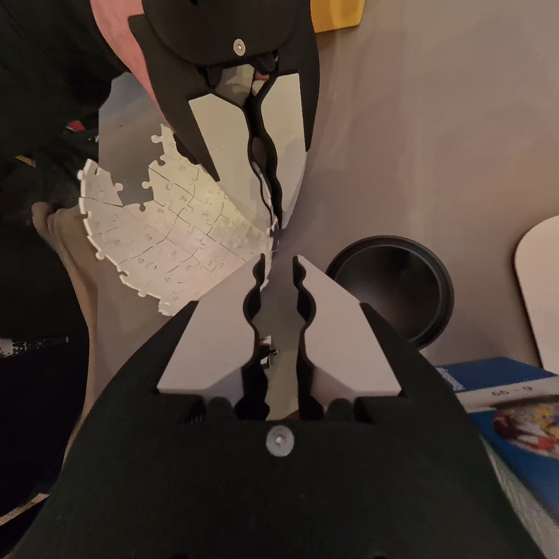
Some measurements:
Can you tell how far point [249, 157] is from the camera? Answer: 14 centimetres
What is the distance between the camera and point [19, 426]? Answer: 25 centimetres
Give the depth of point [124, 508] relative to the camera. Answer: 4 centimetres
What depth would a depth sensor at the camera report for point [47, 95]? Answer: 20 centimetres
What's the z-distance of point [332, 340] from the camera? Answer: 8 centimetres
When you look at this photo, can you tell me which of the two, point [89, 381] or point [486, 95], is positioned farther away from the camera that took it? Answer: Point [89, 381]
